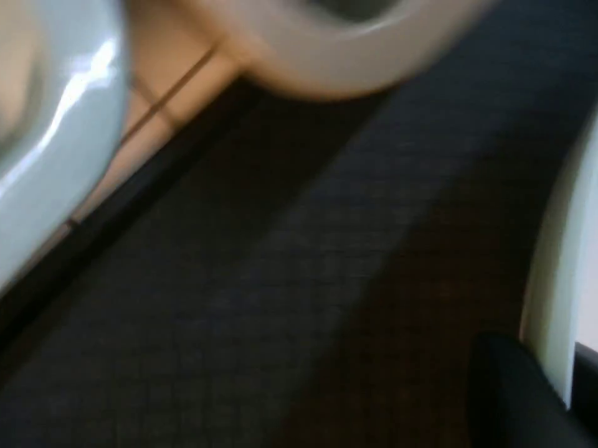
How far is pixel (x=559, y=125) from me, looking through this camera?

approx. 25.6 cm

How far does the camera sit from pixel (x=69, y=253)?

approx. 17.8 cm

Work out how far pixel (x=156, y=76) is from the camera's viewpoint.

approx. 19.6 cm

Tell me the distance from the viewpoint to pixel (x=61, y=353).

approx. 18.1 cm

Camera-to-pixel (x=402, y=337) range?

approx. 22.3 cm

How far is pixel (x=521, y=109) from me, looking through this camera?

approx. 24.9 cm

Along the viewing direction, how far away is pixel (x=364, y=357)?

approx. 21.7 cm

